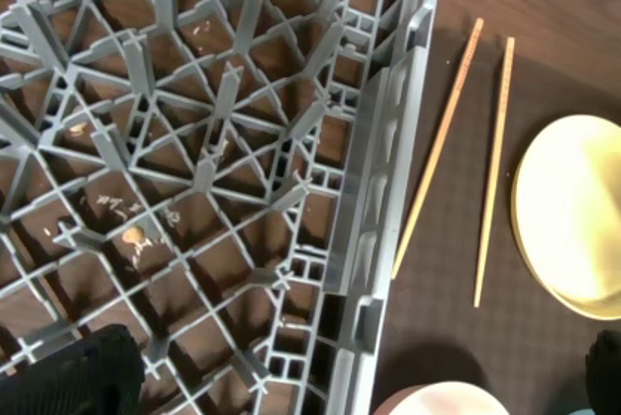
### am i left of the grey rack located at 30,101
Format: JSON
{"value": false}

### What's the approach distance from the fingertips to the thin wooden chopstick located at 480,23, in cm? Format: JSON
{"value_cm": 39.7}

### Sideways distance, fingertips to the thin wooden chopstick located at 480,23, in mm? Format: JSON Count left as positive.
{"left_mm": -109}

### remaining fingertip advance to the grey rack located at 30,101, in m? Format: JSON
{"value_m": 0.224}

